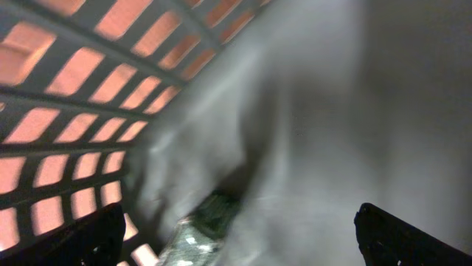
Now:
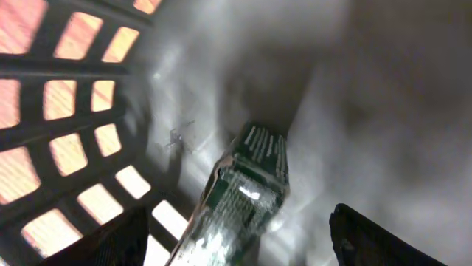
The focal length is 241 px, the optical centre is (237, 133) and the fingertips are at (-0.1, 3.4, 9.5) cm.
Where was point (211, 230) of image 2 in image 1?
[174, 263]
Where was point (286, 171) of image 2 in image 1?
[226, 230]
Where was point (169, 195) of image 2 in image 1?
[149, 238]
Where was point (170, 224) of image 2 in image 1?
[146, 262]
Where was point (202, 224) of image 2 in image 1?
[168, 260]
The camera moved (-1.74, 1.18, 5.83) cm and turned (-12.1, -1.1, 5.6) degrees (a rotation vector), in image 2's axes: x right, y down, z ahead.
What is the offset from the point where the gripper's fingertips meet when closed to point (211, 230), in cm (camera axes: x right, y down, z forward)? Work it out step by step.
Match in image 1: (174, 263)
Lens distortion: small, but there's too little parallax to triangulate reliably
Estimated depth ≈ 8.5 cm
Right of the camera = (x - centre x) * depth / focal length = (211 - 237) * 8.5 / 241 = -0.9 cm
Down from the camera = (y - centre y) * depth / focal length = (230 - 133) * 8.5 / 241 = 3.4 cm
From the fingertips = (right, down, depth) - fingertips = (-0.9, 3.4, 8.5) - (-0.1, 3.4, 9.5) = (-0.8, 0.0, -1.0) cm
Is that point where the fingertips would close? yes
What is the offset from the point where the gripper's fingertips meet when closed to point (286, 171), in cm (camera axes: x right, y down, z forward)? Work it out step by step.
Match in image 1: (226, 230)
Lens distortion: small
Without the rotation = (226, 230) rotated by (12.1, 1.1, -5.6) degrees = (238, 175)
Parallax in x = 238 - 286 = -48 px
Pixels from centre = 238 - 237 = 1 px
Depth = (focal length * move right - pixels from centre * move ahead) / parallax = (241 * (-1.74) - 1 * 5.83) / (-48) = (-419.34 - 5.83) / (-48) = -425.17 / (-48) = 8.9 cm
Right of the camera = (x - centre x) * depth / focal length = (286 - 237) * 8.9 / 241 = 1.8 cm
Down from the camera = (y - centre y) * depth / focal length = (171 - 133) * 8.9 / 241 = 1.4 cm
From the fingertips = (right, down, depth) - fingertips = (1.8, 1.4, 8.9) - (-0.1, 3.4, 9.5) = (1.9, -2.0, -0.6) cm
Is that point where the fingertips would close? no
